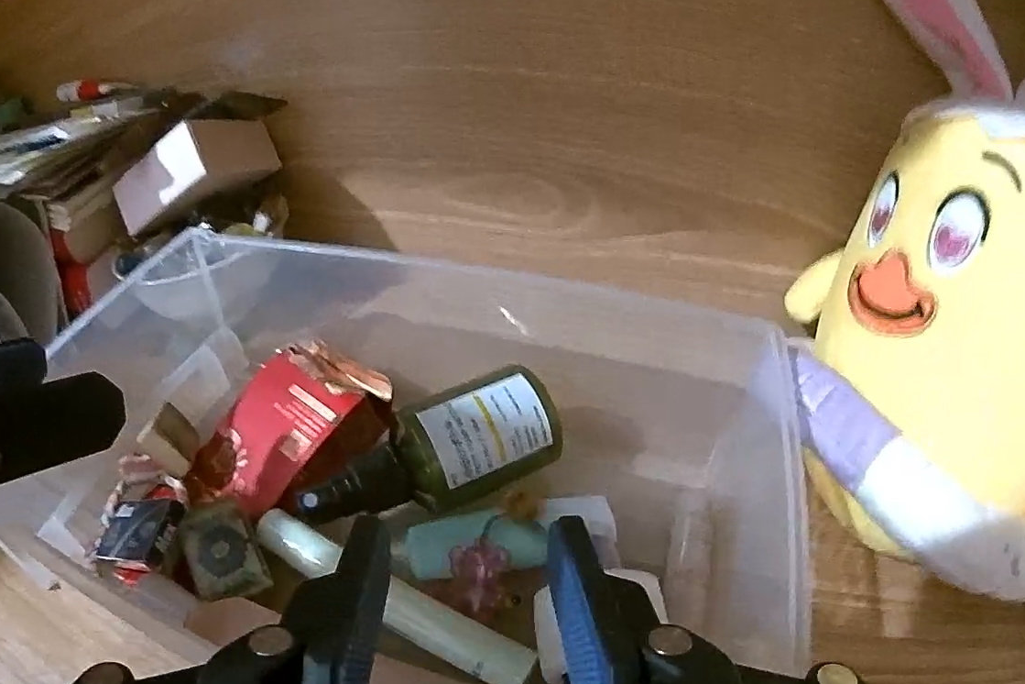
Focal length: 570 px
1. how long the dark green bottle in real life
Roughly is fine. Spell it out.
Ninety-seven millimetres.
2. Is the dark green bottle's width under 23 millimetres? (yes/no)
No.
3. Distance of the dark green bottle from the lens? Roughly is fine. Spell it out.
One hundred ninety-one millimetres.
